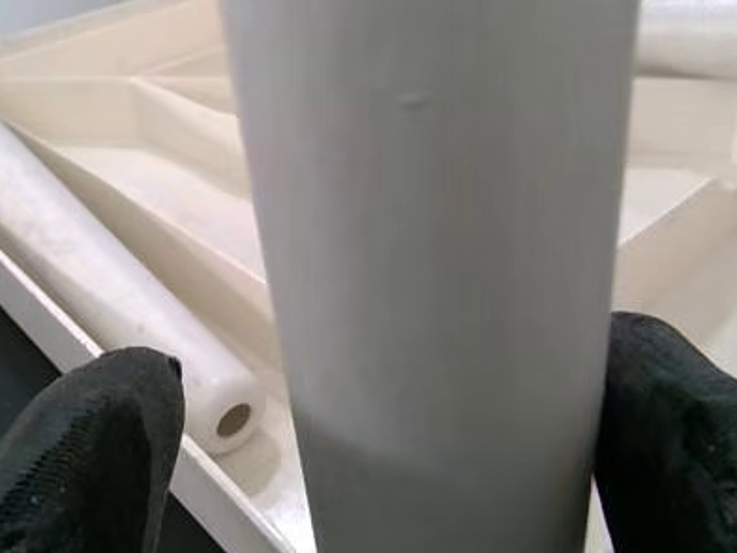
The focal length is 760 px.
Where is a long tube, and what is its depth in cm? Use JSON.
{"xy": [120, 302], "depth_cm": 20.1}
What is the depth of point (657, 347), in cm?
8.2
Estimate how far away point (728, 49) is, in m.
0.269
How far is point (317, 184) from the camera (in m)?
0.064
